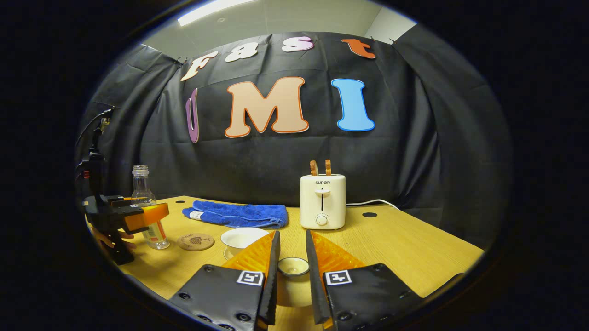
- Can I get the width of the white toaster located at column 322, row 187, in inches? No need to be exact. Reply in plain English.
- The real width of the white toaster located at column 322, row 187 is roughly 5 inches.
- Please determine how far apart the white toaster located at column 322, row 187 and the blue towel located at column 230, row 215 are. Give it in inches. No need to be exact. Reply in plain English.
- The segment joining the white toaster located at column 322, row 187 and the blue towel located at column 230, row 215 has a length of 13 inches.
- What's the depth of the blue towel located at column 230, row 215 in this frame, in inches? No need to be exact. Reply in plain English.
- The blue towel located at column 230, row 215 appears at a camera distance of 17 inches.
